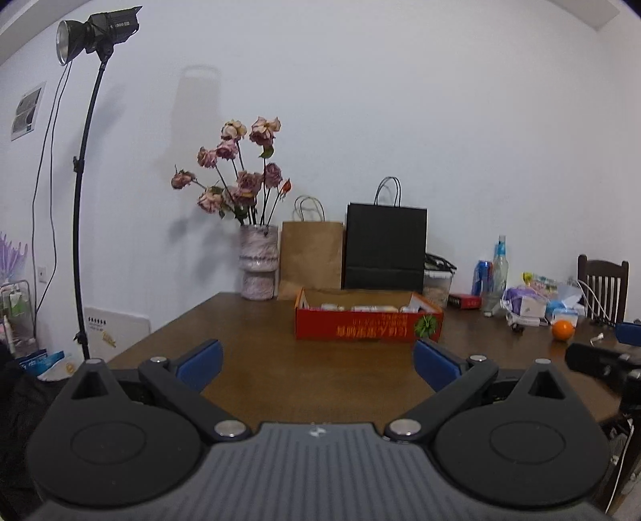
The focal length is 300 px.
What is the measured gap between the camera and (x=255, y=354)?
1.757 ft

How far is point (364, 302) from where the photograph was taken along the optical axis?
847 mm

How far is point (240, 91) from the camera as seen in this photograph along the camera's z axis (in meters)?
0.98

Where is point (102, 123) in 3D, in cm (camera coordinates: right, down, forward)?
(-101.8, -67.4, 101.0)

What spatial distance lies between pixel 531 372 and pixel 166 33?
1.64 meters

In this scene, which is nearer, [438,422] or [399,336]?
[438,422]

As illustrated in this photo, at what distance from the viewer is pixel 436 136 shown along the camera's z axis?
38.39 inches

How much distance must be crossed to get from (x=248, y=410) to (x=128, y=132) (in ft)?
4.12

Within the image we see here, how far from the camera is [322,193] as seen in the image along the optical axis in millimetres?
1019

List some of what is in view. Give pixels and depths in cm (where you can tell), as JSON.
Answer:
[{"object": "brown wooden table", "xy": [261, 361], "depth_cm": 50.7}, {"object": "chair", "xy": [601, 289]}, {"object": "light stand", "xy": [77, 192], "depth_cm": 70.3}, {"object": "red cardboard box", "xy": [369, 327], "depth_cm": 62.3}, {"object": "brown paper bag", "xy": [311, 257], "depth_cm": 97.6}, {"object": "black paper bag", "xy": [385, 247], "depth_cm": 92.0}]

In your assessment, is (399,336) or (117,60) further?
(117,60)

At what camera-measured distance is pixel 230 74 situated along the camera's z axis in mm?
975

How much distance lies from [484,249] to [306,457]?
1.16 m

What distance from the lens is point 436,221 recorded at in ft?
3.33

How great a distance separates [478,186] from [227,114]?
98.9 cm

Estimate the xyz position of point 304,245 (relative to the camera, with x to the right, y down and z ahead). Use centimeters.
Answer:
(-5.0, -7.3, 98.4)

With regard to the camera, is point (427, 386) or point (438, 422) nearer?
point (438, 422)

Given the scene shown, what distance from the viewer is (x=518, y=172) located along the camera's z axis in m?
0.97
